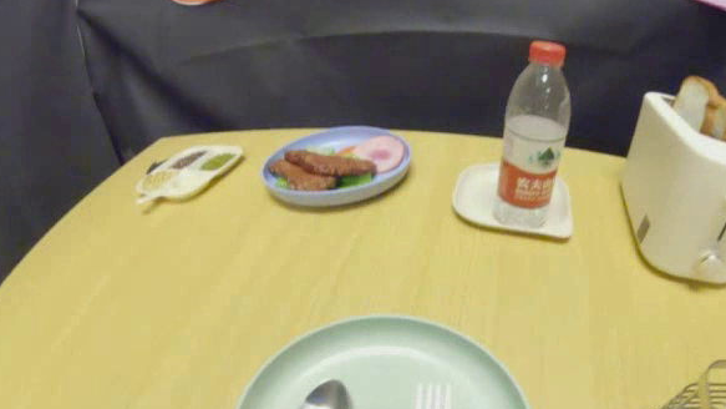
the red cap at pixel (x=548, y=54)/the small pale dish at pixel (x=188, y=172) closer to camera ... the red cap
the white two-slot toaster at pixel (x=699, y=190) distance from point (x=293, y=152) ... 489 millimetres
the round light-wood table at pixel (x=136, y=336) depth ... 336 millimetres
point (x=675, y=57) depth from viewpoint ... 503 millimetres
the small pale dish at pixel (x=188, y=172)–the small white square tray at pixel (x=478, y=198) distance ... 442 millimetres
